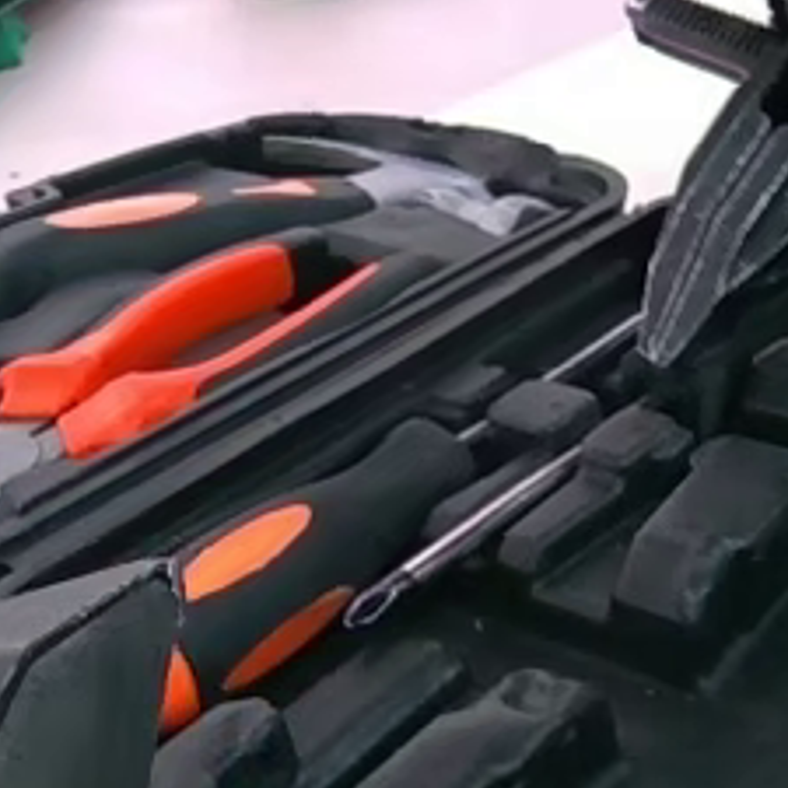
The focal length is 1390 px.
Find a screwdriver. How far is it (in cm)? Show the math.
Position in the image: (267, 579)
Edge pixels: (276, 502), (344, 604)
Apparent size = sqrt((344 - 276)**2 + (604 - 502)**2) = 123 px
Real size ~ 2.1 cm
Distance = focal length * real size / apparent size = 1390 * 2.1 / 123 = 23.7 cm
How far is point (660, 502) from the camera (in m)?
0.248
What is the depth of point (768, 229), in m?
0.267
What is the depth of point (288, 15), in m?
0.693
